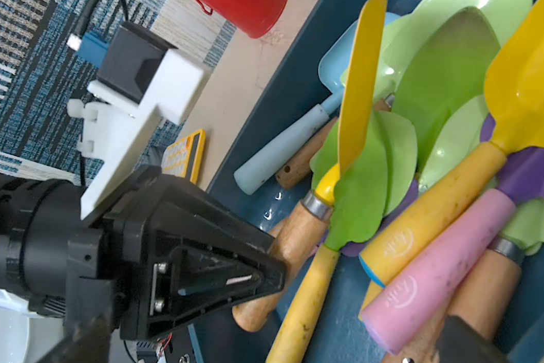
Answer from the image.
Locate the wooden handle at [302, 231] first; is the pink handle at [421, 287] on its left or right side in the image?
right
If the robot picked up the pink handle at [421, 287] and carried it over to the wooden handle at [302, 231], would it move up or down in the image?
up
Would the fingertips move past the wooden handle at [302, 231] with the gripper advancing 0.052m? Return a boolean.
False
